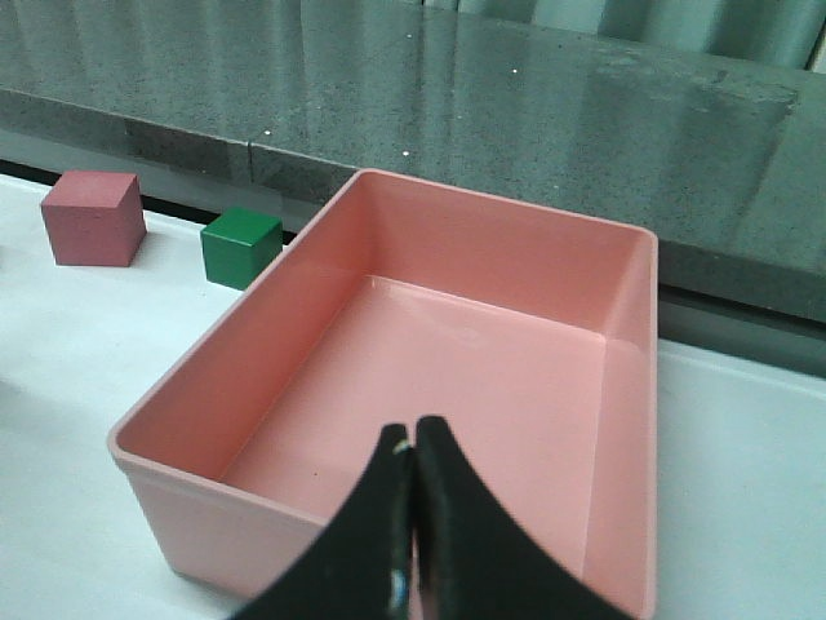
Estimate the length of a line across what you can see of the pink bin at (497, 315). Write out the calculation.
Real size ~ 25.2 cm
Edges: (165, 374), (655, 402)
Size in pixels = sqrt((655 - 165)**2 + (402 - 374)**2) = 491 px
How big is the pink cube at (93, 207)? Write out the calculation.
Real size ~ 8.0 cm
Edges: (93, 172), (93, 264)
Size in pixels = 264 - 172 = 92 px
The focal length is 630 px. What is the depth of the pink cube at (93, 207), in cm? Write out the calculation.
Distance from the camera = focal length * real size / size in pixels = 630 * 8.0 / 92 = 54.8 cm
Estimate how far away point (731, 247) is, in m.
0.49
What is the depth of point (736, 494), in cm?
41.7
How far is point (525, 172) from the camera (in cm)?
56.5
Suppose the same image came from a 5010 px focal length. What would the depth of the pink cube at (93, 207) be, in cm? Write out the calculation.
Distance from the camera = focal length * real size / size in pixels = 5010 * 8.0 / 92 = 435.7 cm
